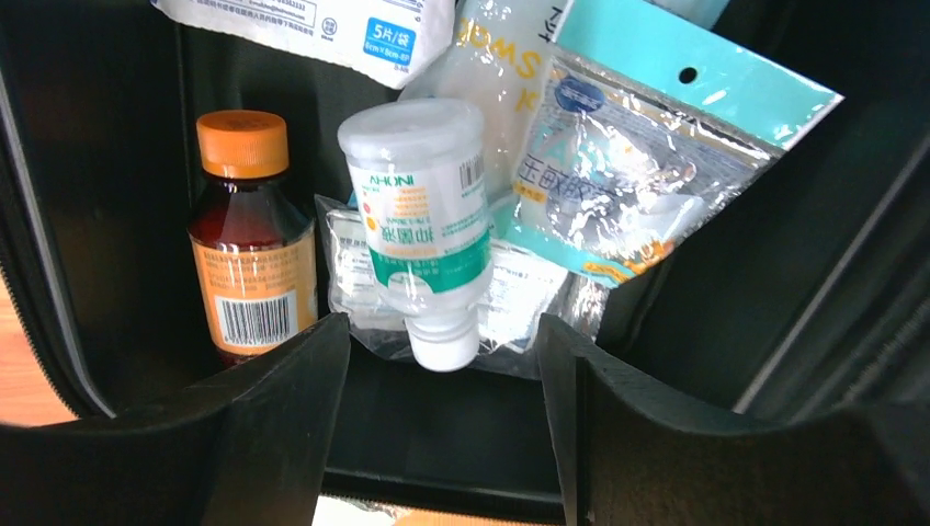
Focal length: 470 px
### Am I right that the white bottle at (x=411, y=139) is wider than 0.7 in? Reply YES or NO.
YES

